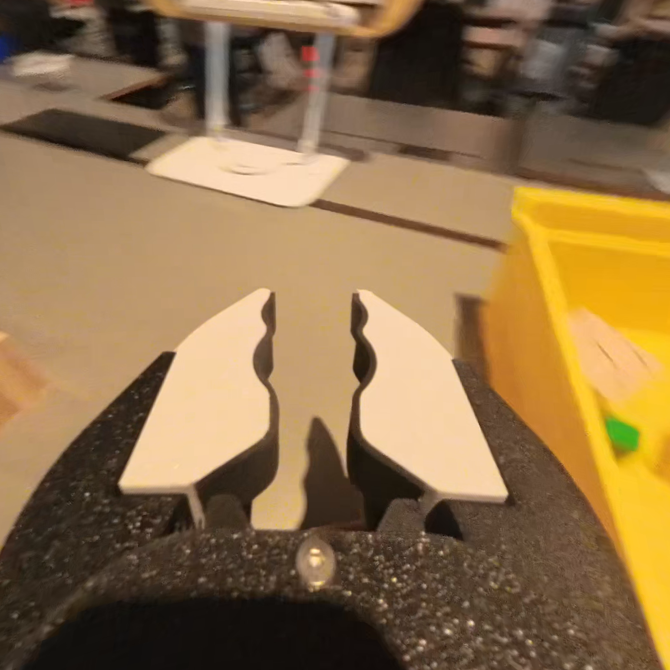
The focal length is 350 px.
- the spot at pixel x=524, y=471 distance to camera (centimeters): 7
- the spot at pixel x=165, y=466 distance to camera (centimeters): 6
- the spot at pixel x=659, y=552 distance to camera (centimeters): 20
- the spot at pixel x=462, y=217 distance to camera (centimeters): 40
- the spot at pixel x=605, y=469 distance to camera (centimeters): 12
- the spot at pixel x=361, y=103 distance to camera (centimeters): 196
